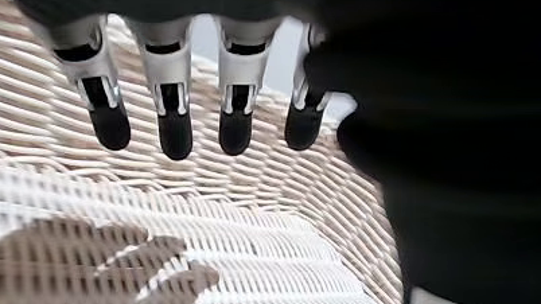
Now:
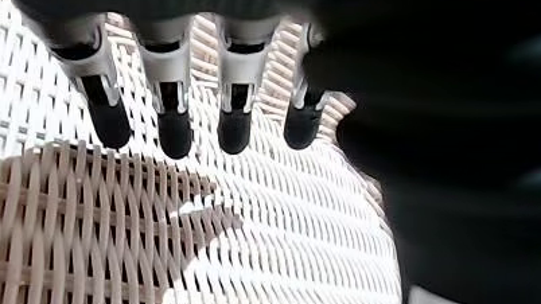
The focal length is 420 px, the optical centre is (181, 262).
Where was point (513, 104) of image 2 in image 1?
on the gripper
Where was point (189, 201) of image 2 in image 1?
out of view
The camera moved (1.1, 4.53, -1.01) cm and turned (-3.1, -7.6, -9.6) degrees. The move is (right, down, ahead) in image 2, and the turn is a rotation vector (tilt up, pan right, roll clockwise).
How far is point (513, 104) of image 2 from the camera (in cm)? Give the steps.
In image 1: it moves with the camera, so can't triangulate
Depth ≈ 4.4 cm
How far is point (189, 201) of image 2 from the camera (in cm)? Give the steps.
In image 1: out of view, so can't triangulate
Depth ≈ 17.7 cm
